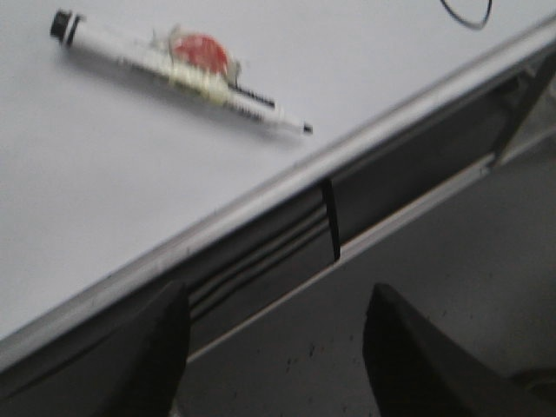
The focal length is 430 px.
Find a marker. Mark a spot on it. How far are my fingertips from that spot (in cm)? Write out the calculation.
Where the fingertips would meet: at (277, 312), depth: about 11.6 cm
Marker: at (80, 34), depth: about 19.8 cm
Ahead = object depth - fingertip depth = 19.8 - 11.6 = 8.2 cm
Right of the fingertips: about -9.0 cm
Down from the fingertips: about -10.5 cm
Distance = sqrt(ahead^2 + right^2 + down^2) = sqrt(8.2^2 + (-9.0)^2 + (-10.5)^2) = 16.1 cm
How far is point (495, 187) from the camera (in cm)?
111.2
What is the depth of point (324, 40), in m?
0.25
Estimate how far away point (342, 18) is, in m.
0.25
